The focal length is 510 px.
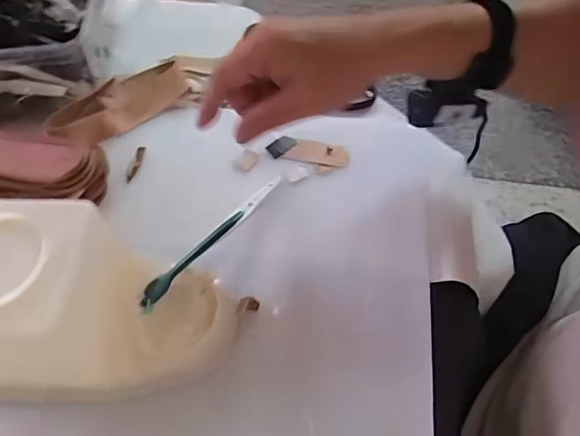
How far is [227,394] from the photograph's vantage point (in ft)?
1.40

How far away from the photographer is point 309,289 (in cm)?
43.4

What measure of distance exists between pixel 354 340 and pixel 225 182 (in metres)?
0.25

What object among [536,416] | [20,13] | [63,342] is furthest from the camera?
[20,13]

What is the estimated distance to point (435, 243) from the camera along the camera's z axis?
479mm

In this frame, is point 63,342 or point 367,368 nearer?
point 63,342

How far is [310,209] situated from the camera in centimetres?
45.7

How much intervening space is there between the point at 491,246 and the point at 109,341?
355 mm

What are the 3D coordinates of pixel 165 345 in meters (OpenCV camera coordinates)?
(-0.088, 0.090, 0.357)

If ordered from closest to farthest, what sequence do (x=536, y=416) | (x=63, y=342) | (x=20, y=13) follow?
(x=63, y=342), (x=536, y=416), (x=20, y=13)

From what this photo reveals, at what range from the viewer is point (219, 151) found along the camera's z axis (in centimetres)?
56.8

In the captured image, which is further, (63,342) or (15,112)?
(15,112)

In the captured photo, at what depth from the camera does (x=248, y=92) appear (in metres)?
0.38

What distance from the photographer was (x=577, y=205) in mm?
1331

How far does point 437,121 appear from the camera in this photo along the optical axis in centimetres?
44.9

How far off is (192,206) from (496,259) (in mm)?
339

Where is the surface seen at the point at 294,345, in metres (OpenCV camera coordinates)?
(0.004, 0.109, 0.437)

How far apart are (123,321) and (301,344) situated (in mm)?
159

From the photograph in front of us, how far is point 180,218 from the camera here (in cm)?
60.7

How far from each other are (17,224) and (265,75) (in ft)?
0.65

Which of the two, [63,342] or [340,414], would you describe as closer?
[63,342]

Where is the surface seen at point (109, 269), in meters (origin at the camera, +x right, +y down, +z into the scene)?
(-0.123, 0.035, 0.344)

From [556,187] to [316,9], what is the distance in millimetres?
972
